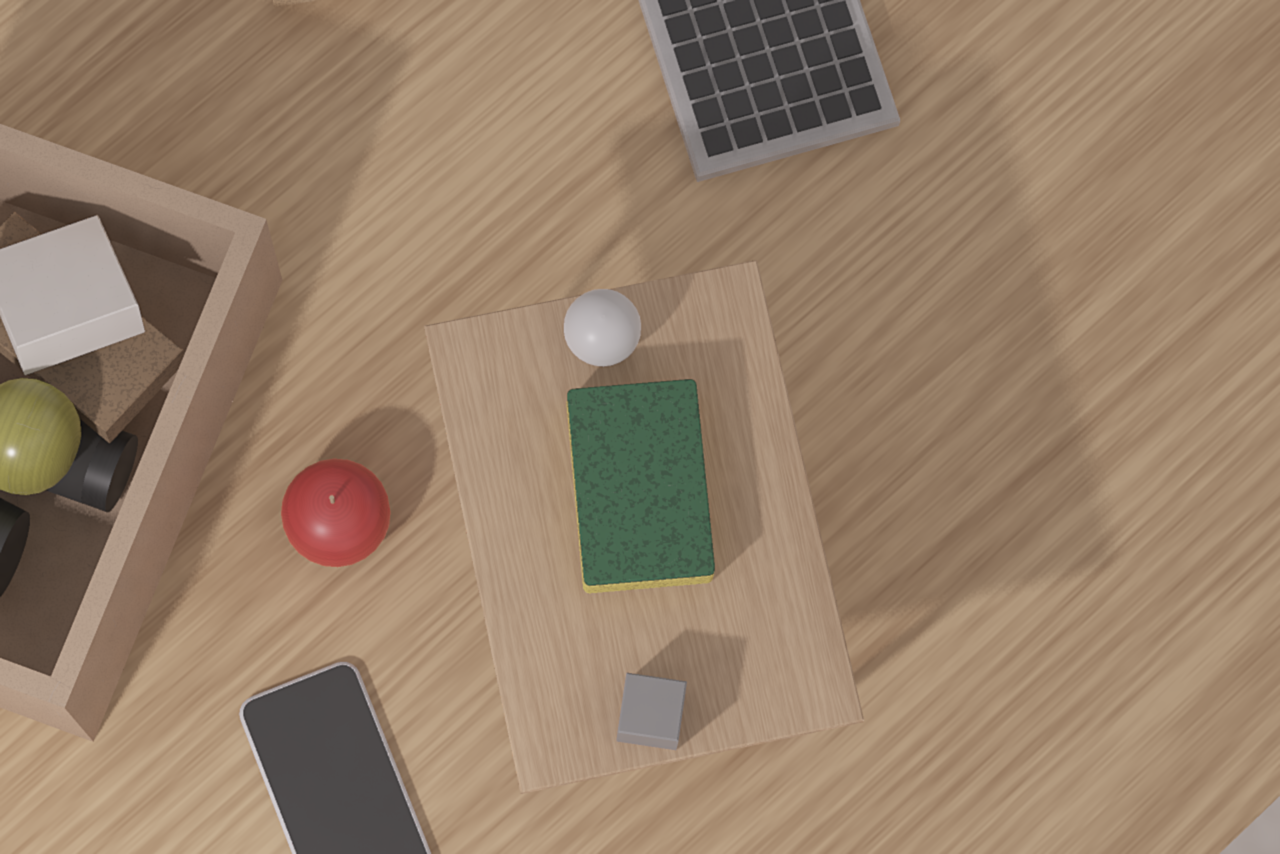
The camera is separated from the ball at (602, 327) by 5.9 ft.
Point (808, 378) is at a depth of 6.5 ft.
By my estimate, point (278, 266) is 6.4 ft from the camera.
The real-world distance between the ball at (602, 327) and the sponge at (640, 486) is approximately 0.3 ft.
In this image, the depth of the block at (651, 711) is roughly 5.8 ft.
Measured from the camera, the box at (65, 295) is 6.2 ft away.
